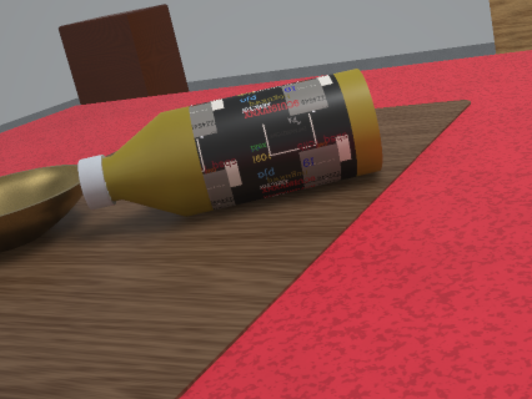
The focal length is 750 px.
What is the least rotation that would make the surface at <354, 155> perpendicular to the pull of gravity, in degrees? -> ~68°
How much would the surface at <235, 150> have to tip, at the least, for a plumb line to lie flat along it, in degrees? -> ~13°
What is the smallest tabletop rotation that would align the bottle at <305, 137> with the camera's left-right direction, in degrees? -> ~5°
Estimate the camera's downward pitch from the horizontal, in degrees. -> ~17°
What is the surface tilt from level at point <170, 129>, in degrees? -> ~38°
